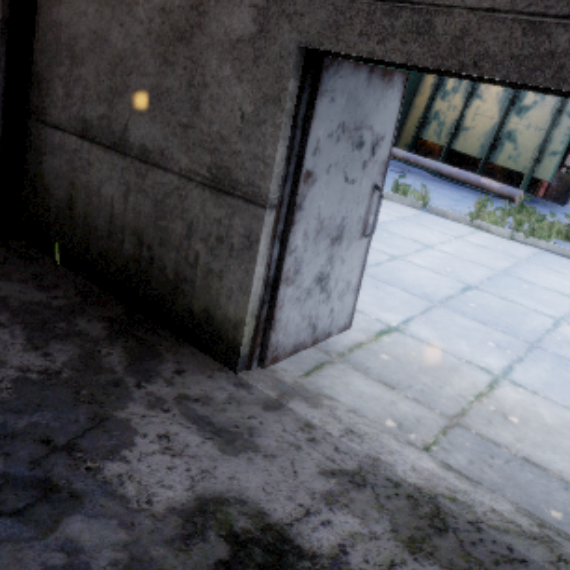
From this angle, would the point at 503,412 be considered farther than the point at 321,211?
Yes

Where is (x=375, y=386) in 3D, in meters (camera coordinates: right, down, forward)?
(0.66, 0.72, 4.60)

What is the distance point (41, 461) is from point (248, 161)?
6.72ft

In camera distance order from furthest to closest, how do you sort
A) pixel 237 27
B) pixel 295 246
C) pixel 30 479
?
pixel 295 246
pixel 237 27
pixel 30 479

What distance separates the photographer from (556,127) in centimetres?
1251

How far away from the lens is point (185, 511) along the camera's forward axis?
2.97 m

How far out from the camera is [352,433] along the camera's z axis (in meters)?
3.82

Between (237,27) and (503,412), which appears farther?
(503,412)

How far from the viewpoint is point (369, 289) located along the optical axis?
6458mm

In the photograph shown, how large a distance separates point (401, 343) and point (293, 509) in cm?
252

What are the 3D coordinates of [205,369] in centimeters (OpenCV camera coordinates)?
(-55, 55, 415)

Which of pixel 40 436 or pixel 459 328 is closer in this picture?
pixel 40 436

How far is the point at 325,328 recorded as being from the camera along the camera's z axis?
484 cm

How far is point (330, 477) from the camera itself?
11.2 ft

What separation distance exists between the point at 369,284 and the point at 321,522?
3800 millimetres

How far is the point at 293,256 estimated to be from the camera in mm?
4065

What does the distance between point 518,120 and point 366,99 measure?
35.4ft

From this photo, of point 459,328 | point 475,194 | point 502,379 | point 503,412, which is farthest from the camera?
point 475,194

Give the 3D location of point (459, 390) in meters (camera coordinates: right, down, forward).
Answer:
(1.34, 0.77, 4.80)

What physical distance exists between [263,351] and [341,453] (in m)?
0.96

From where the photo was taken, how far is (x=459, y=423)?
4353mm

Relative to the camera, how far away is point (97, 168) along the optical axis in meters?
4.72

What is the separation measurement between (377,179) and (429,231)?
16.1 feet
